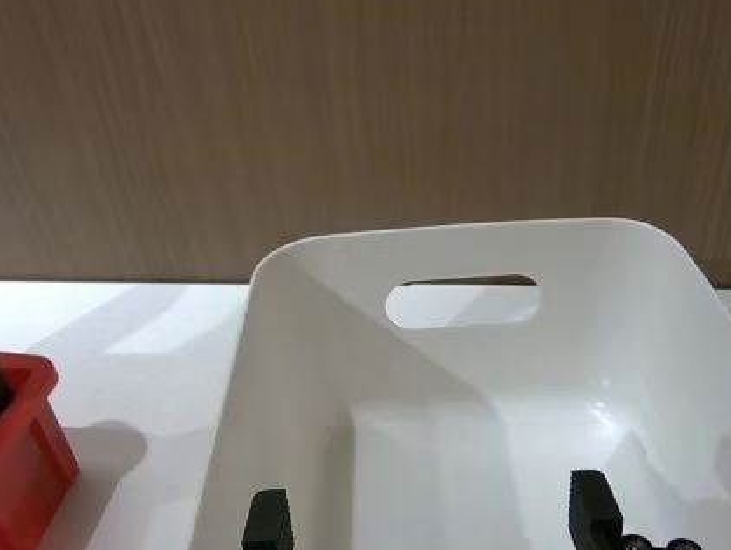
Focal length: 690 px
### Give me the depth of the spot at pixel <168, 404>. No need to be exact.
42 cm

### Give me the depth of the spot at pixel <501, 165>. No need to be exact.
42 cm

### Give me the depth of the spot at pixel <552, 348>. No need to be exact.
35 cm

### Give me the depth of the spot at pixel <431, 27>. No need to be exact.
38 cm

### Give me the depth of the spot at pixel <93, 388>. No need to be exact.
44 cm

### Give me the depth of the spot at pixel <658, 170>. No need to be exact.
41 cm

